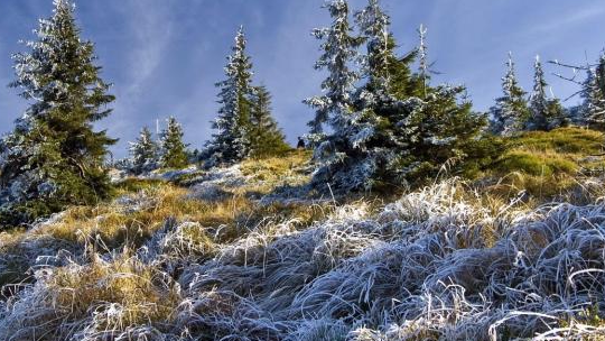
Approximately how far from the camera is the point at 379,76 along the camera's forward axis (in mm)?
15058

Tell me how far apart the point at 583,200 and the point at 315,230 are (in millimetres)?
2889

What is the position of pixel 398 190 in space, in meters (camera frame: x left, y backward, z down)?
(-2.54, -13.29, 0.54)

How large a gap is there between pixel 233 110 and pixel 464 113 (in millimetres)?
24464

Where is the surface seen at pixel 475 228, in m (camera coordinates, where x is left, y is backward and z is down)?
(-1.58, -4.60, 0.54)

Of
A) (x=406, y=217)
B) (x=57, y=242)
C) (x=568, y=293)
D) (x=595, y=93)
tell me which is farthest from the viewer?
(x=595, y=93)

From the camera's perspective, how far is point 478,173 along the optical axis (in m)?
14.3

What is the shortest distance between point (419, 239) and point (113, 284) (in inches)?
116

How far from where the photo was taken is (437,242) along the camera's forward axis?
4.40 metres

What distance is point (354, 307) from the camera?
12.2ft

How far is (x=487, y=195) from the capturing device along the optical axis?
632 cm

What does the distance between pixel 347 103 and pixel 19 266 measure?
37.1ft

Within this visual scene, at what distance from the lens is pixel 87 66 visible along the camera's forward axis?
18061mm

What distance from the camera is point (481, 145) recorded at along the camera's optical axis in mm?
14570

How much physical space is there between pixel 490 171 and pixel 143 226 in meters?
11.2

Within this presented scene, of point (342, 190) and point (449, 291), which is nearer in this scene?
point (449, 291)

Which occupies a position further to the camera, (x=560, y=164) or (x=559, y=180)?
(x=560, y=164)

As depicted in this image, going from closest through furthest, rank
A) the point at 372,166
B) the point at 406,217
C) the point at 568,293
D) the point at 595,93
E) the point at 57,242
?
the point at 568,293 → the point at 406,217 → the point at 57,242 → the point at 595,93 → the point at 372,166

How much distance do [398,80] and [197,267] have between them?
1220 centimetres

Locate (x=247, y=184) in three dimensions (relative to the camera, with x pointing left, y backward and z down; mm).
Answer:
(2640, -20994, 635)

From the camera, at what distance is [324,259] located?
480 cm

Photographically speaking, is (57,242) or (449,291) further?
(57,242)

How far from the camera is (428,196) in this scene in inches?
238
